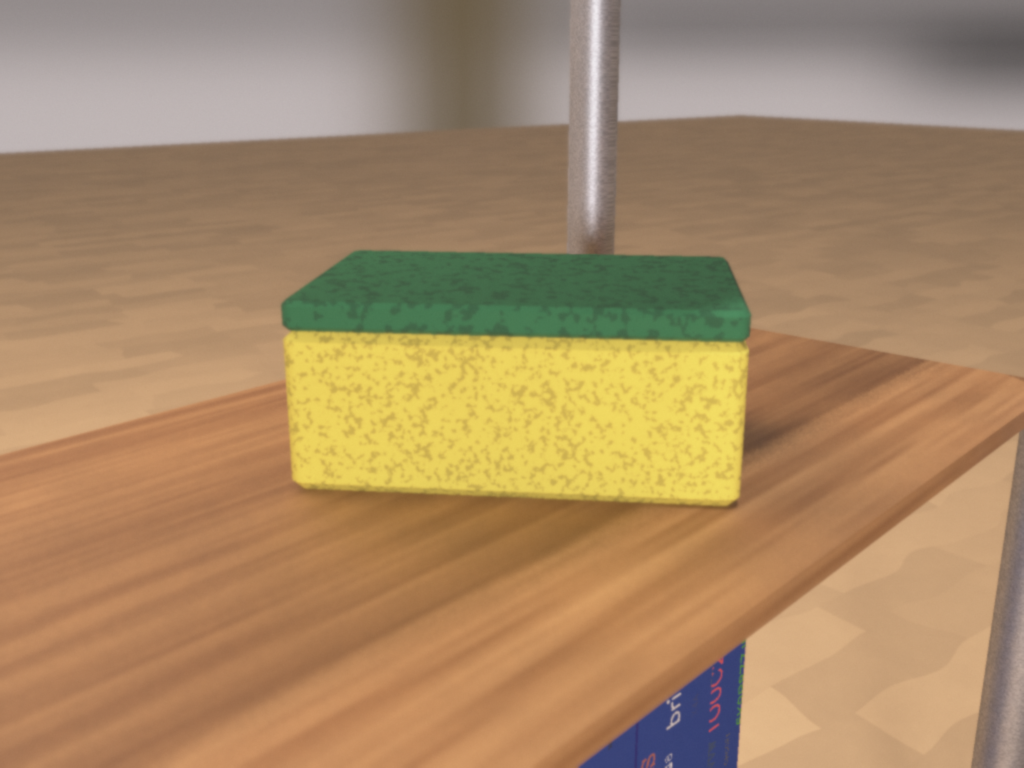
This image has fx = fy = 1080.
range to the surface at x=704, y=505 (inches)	8.3
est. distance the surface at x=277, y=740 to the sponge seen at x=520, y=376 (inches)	3.4
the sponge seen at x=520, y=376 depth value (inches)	8.1
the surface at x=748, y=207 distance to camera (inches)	95.6
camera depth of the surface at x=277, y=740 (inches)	5.5
